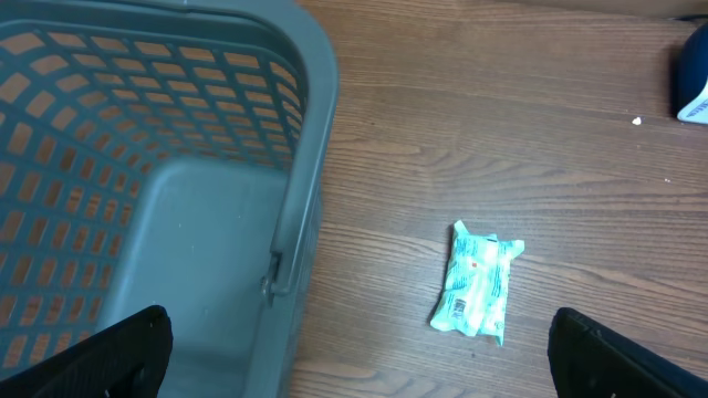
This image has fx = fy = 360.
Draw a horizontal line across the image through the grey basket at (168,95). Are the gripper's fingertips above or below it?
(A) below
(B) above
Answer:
(A) below
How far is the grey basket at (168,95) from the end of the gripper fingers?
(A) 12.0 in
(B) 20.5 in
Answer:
(A) 12.0 in
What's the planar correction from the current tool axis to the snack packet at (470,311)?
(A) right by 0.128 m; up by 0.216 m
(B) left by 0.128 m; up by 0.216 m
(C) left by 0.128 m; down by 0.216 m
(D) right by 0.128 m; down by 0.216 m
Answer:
(D) right by 0.128 m; down by 0.216 m
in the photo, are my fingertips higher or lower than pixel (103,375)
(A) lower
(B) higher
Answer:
(B) higher
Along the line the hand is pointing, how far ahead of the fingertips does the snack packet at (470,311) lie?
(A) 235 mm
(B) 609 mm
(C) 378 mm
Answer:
(A) 235 mm
